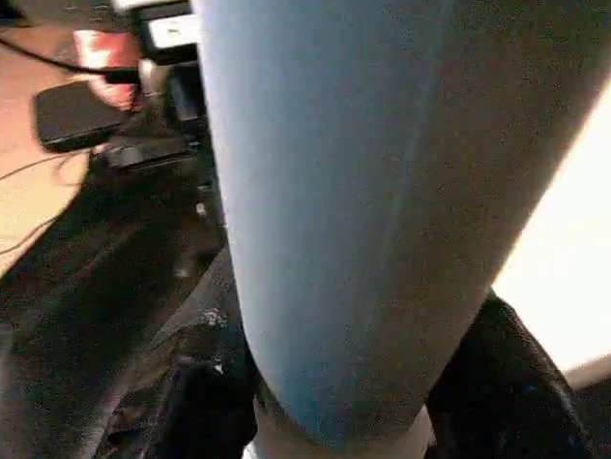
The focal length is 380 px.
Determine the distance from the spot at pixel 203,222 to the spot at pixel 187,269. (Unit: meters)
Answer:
0.039m
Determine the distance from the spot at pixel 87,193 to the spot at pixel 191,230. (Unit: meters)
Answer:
0.094m
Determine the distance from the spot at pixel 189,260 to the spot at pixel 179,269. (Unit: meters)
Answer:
0.008m
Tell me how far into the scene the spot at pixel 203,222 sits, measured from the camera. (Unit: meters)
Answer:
0.245m
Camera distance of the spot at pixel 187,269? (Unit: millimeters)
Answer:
218mm
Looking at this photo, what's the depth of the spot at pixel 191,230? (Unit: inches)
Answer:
9.4in
